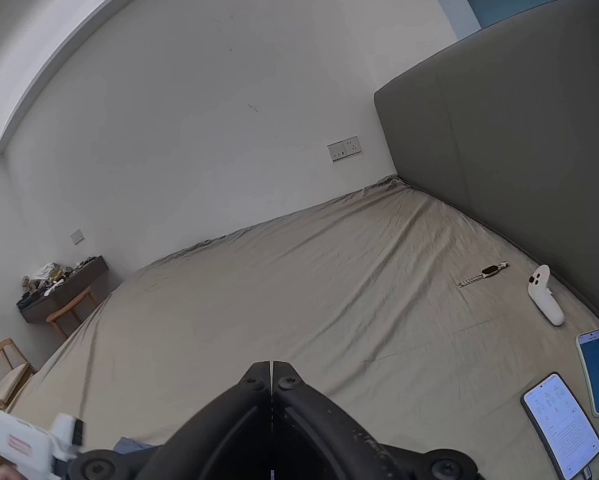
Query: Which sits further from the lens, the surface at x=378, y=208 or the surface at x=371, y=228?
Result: surface at x=378, y=208
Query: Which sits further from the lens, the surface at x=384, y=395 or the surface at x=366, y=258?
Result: surface at x=366, y=258
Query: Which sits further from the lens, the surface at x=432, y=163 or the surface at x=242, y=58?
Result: surface at x=242, y=58
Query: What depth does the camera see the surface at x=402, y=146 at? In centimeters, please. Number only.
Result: 108.5
